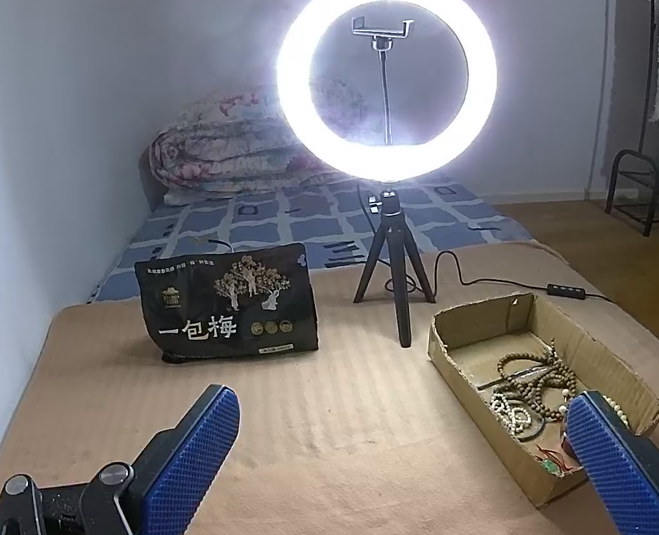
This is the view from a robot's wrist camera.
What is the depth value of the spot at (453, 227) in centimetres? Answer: ~90.0 cm
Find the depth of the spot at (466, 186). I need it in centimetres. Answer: ~187.3 cm
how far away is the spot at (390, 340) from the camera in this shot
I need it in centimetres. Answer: ~54.0 cm
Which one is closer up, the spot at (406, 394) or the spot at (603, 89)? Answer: The spot at (406, 394)
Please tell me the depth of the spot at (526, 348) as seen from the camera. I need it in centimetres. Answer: ~47.5 cm
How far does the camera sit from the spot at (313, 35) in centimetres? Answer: ~39.4 cm
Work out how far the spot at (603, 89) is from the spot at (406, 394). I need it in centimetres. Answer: ~219.9 cm
